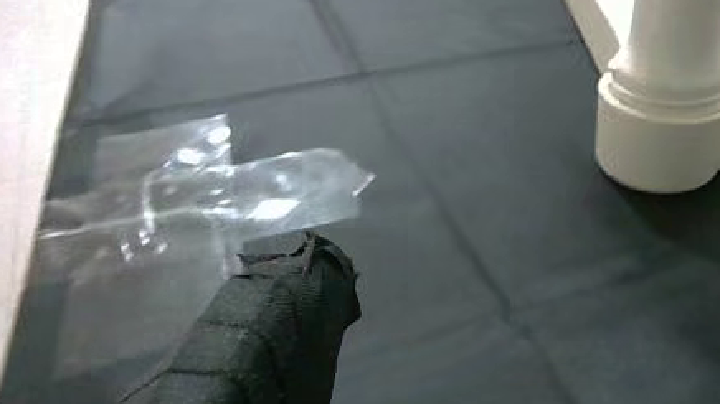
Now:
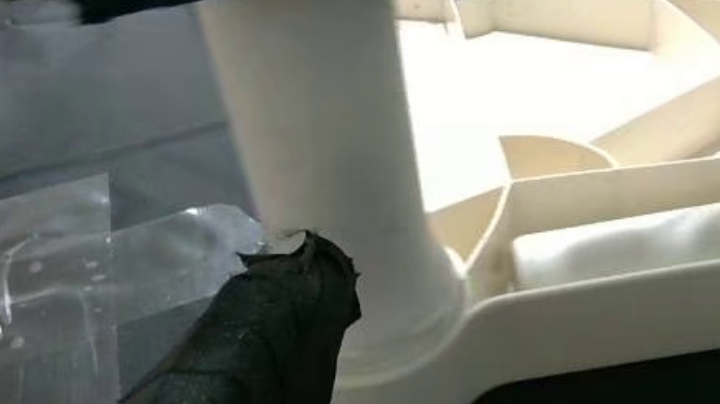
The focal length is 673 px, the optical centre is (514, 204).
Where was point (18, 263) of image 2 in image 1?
[156, 185]
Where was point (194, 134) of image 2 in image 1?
[299, 88]
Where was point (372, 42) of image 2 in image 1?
moved
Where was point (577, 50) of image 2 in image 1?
hidden
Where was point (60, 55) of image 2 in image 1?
[178, 11]
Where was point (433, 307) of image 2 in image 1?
moved
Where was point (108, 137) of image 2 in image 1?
[224, 85]
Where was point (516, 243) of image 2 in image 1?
moved
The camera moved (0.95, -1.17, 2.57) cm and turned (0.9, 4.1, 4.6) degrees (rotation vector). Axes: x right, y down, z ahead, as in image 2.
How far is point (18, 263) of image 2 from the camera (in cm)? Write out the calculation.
Match in image 1: (156, 185)
Lens distortion: small
Without the rotation = (156, 185) rotated by (-0.9, -4.1, -4.6) degrees = (92, 227)
Shift in x = 92 − 18 = 74 px
Pixels from centre = 92 − 514 = -422 px
Depth = (focal length × move right − pixels from centre × move ahead) / shift = (673 × 0.95 − (-422) × 2.57) / 74 = (639.35 − (-1084.54)) / 74 = 1723.89 / 74 = 23.3 cm
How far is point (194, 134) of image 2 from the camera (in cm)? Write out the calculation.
Match in image 1: (299, 88)
Lens distortion: small
Without the rotation = (299, 88) rotated by (-0.9, -4.1, -4.6) degrees = (237, 116)
Shift in x = 237 − 194 = 43 px
Pixels from centre = 237 − 514 = -277 px
Depth = (focal length × move right − pixels from centre × move ahead) / shift = (673 × 0.95 − (-277) × 2.57) / 43 = (639.35 − (-711.89)) / 43 = 1351.24 / 43 = 31.4 cm
